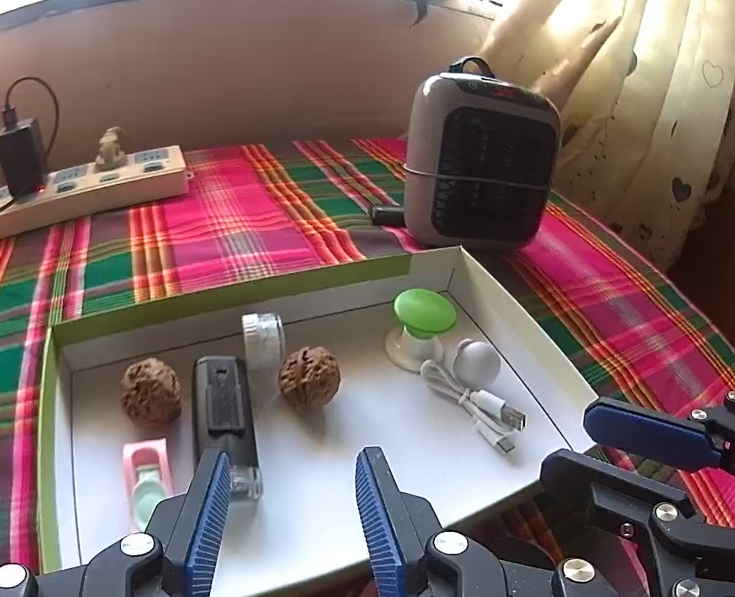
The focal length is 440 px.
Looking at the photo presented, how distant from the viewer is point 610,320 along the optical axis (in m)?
0.31

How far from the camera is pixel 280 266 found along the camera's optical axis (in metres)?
0.29

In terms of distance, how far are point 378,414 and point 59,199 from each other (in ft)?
1.05

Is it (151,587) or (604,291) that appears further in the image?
(604,291)

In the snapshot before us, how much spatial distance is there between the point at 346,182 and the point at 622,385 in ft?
0.99

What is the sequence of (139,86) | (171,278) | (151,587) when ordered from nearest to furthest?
(151,587), (171,278), (139,86)

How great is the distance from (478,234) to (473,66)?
5.54 inches

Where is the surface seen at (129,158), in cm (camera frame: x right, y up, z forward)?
(-22.5, 14.5, 36.5)

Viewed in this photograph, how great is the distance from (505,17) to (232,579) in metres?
0.64

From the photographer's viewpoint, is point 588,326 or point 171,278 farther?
point 588,326

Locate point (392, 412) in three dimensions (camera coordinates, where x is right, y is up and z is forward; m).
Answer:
(0.013, -0.055, 0.206)

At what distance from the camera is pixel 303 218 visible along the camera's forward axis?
349mm

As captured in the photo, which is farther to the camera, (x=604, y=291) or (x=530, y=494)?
(x=604, y=291)

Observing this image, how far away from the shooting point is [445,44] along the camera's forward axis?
540 mm

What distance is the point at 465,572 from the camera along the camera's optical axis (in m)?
0.07

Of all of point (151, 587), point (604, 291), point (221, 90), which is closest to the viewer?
point (151, 587)

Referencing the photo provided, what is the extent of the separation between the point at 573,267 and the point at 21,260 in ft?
1.52

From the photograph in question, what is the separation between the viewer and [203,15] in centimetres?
41.8

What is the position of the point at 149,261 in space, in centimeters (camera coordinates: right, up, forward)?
(-14.8, 2.9, 27.3)

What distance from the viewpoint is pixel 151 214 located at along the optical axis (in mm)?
326

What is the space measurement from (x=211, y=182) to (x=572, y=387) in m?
0.35

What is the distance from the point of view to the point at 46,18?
1.088 feet

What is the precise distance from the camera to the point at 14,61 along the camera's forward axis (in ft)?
1.11
